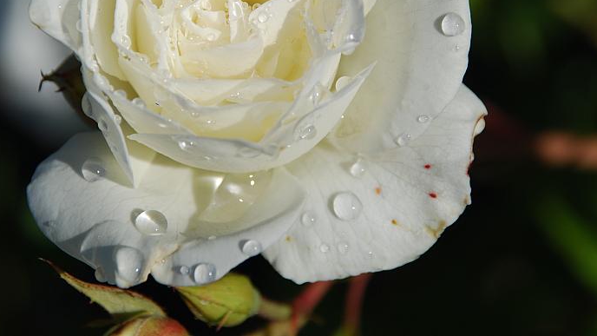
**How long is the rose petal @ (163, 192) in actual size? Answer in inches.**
Approximately 1.4 inches

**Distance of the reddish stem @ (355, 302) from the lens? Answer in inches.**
Approximately 8.1 inches

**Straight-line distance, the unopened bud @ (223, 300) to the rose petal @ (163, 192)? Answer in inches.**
Approximately 0.8 inches

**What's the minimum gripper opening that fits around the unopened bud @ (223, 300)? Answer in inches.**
Approximately 0.3 inches

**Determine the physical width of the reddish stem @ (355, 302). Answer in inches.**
Approximately 0.1 inches

